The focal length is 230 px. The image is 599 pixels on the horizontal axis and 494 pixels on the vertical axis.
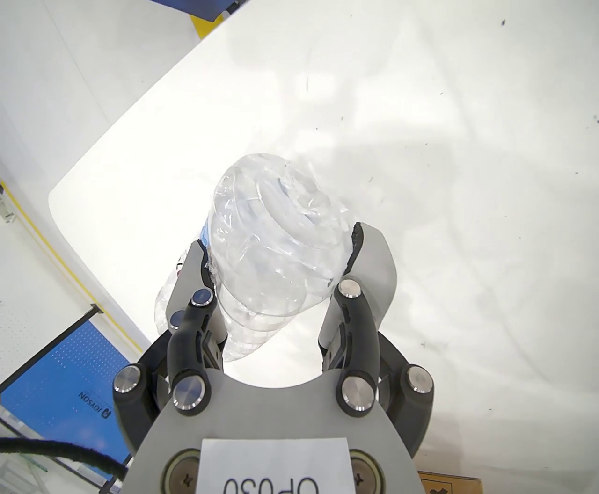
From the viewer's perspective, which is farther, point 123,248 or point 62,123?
point 62,123

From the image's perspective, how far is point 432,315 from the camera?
121 mm

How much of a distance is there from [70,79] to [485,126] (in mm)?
1471

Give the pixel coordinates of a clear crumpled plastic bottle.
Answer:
(276, 243)

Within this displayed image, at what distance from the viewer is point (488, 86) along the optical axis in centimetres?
6.6

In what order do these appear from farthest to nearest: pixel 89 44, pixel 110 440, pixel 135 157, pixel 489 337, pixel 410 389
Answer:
pixel 110 440
pixel 89 44
pixel 135 157
pixel 489 337
pixel 410 389

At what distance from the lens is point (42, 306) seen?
1884 mm

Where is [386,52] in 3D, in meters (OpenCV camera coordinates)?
(0.035, -0.063, 0.073)

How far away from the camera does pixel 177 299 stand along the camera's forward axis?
89 millimetres

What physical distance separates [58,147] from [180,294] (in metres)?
1.698

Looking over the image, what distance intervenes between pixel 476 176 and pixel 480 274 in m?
0.050

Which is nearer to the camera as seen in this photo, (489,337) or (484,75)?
(484,75)

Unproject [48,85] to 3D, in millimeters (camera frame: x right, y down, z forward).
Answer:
(-1141, -719, 960)

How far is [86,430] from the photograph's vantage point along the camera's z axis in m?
1.872

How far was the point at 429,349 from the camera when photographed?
0.136 metres

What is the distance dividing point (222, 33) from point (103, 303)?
2.740 metres

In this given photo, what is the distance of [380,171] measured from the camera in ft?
0.307

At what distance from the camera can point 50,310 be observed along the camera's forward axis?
1.929m
